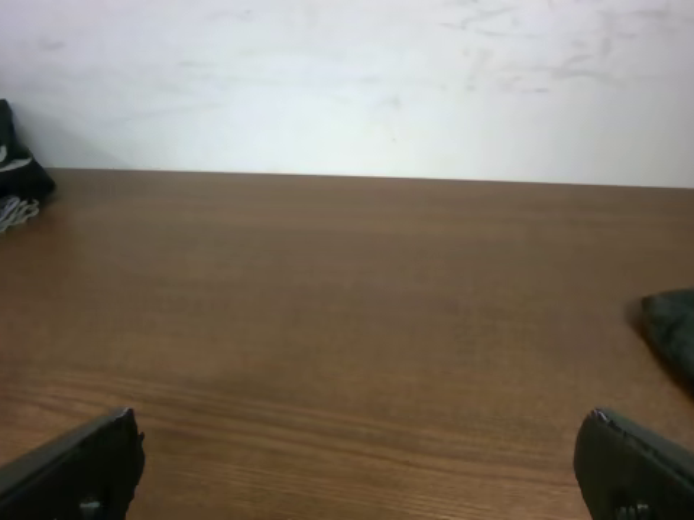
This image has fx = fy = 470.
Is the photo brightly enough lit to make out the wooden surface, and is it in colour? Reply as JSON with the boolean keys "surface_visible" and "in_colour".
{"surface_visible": true, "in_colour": true}
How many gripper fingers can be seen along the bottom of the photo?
Two gripper fingers can be seen.
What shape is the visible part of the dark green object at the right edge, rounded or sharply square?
The visible part has a rounded outline.
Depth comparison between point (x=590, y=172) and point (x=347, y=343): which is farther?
Point (x=590, y=172).
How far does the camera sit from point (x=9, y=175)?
Roughly 21.2 in.
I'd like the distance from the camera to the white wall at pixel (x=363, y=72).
Roughly 23.0 in.
